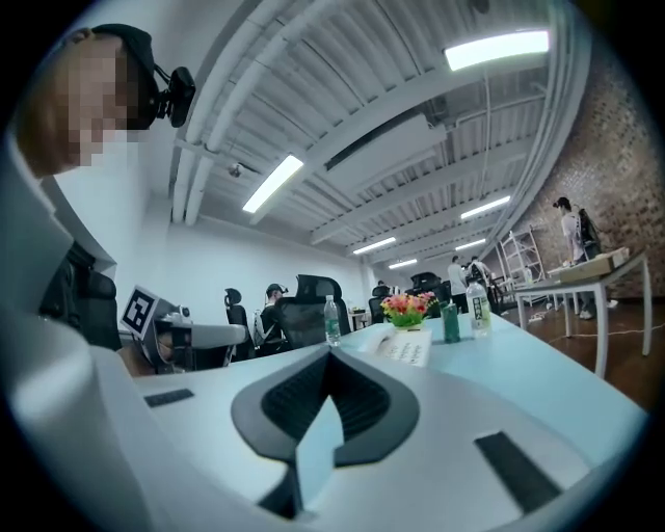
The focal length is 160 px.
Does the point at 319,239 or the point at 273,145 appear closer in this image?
the point at 273,145

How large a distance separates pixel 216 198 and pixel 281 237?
1525 mm

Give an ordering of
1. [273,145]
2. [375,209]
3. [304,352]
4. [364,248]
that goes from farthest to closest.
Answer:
1. [364,248]
2. [375,209]
3. [273,145]
4. [304,352]

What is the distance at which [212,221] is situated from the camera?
93.59 inches

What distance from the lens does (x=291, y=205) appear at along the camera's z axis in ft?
9.59

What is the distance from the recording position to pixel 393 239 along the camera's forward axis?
156.48 inches

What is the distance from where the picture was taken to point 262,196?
6.220 ft

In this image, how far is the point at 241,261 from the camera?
105.02 inches

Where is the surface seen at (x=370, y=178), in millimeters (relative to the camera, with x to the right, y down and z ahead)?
(557, -1322, 2146)

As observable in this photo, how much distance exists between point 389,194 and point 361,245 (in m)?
2.01

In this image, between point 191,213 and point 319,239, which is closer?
point 191,213

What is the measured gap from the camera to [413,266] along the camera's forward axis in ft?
15.59

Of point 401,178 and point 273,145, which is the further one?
point 401,178

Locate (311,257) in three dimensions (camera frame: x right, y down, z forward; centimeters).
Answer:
(-55.6, -22.6, 391.1)

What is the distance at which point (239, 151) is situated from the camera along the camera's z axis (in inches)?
66.22

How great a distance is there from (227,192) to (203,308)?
1.99 metres

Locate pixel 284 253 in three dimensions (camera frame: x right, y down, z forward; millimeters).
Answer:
(-1088, -291, 3382)

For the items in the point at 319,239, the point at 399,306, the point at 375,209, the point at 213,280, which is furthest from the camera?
the point at 319,239

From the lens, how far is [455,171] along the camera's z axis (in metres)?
2.08

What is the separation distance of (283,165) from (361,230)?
299.3 cm

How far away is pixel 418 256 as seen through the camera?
4.70m

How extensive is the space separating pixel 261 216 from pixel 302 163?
5.106 ft

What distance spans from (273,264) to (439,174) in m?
3.63
